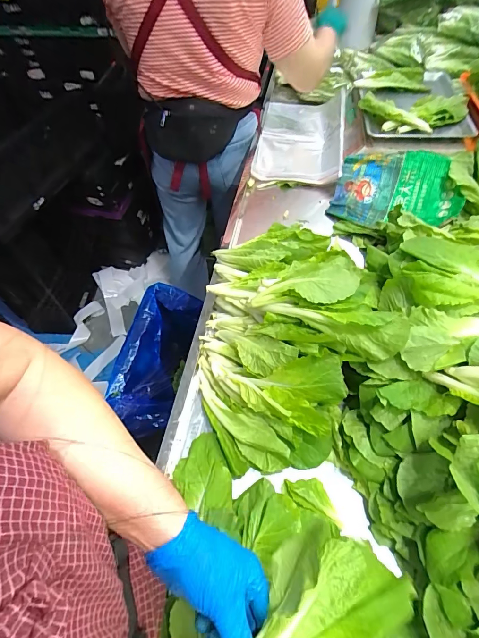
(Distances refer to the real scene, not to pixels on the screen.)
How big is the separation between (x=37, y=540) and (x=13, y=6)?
5.046 ft

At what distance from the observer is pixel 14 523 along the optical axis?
0.659ft

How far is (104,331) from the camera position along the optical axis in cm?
160.8

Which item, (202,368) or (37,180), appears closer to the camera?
(202,368)

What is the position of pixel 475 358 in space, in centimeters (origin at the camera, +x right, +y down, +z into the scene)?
(28.0, 4.7, 41.7)

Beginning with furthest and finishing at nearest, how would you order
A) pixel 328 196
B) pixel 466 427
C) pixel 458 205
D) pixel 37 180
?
1. pixel 37 180
2. pixel 328 196
3. pixel 458 205
4. pixel 466 427

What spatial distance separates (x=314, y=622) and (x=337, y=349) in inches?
12.31

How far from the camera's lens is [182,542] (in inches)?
12.11

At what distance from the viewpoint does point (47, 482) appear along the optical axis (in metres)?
0.234

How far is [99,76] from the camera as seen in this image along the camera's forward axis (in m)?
1.301

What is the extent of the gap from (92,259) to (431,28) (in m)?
1.623

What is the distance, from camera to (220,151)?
95.7 centimetres

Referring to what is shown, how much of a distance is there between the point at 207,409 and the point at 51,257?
156.7 centimetres

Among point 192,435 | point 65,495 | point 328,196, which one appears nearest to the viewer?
point 65,495

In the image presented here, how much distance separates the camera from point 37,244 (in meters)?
1.728

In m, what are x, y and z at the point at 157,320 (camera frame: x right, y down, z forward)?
(-0.225, 0.005, 0.964)

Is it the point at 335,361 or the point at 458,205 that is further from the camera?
the point at 458,205

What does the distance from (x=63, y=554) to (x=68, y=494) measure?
0.037 metres

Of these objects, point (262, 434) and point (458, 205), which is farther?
point (458, 205)

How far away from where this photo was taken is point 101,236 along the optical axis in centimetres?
171.0

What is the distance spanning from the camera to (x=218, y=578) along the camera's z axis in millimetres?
302

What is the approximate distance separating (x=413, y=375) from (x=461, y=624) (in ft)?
0.834

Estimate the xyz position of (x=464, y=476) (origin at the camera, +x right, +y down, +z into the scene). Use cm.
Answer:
(22.1, 15.5, 34.5)
